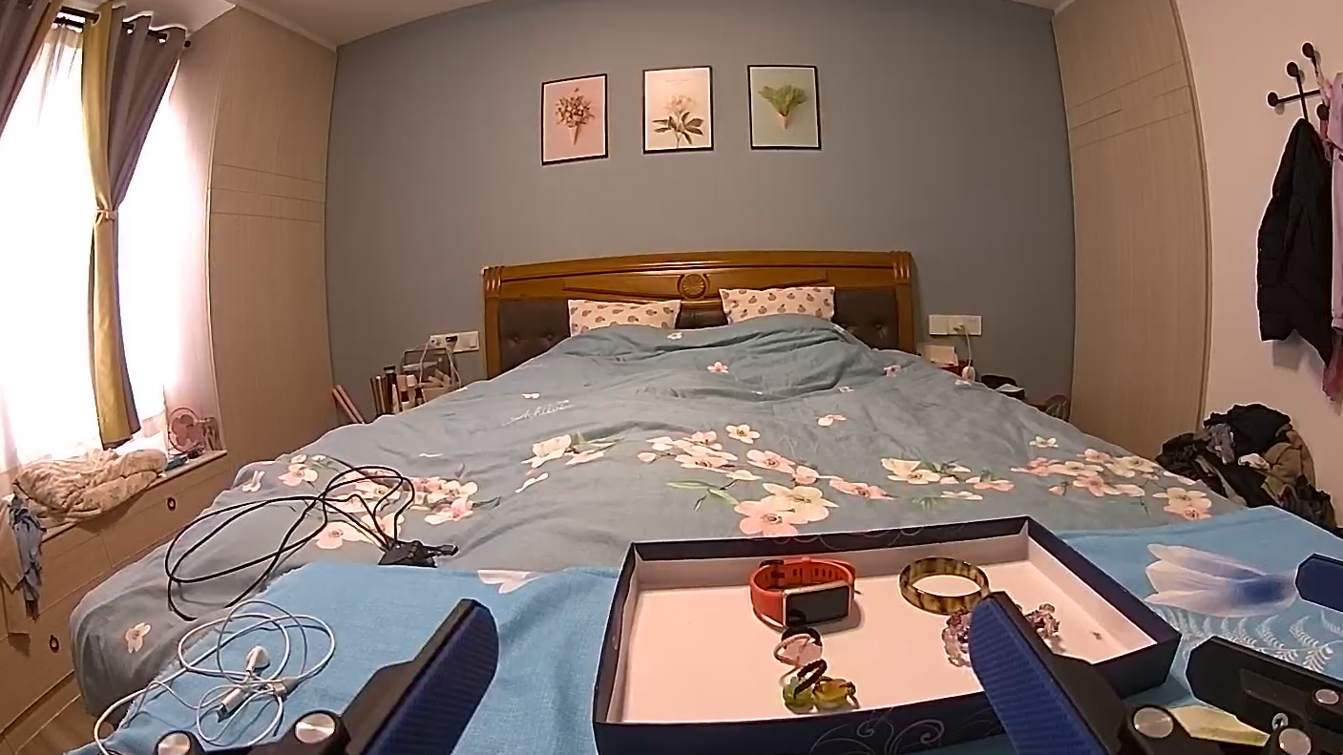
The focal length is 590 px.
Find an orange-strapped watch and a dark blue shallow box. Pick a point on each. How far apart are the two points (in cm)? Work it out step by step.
Orange-strapped watch: at (775, 601), depth ≈ 33.6 cm
Dark blue shallow box: at (685, 696), depth ≈ 27.6 cm
Offset in the image plane ≈ 5.9 cm
Depth offset = 33.6 - 27.6 = 6.0 cm
Total distance = √(offset in the image plane² + depth offset²) = √(5.9² + 6.0²) = 8.4 cm
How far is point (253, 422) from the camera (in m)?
1.85
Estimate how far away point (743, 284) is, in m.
2.28
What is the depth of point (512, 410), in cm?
128.2
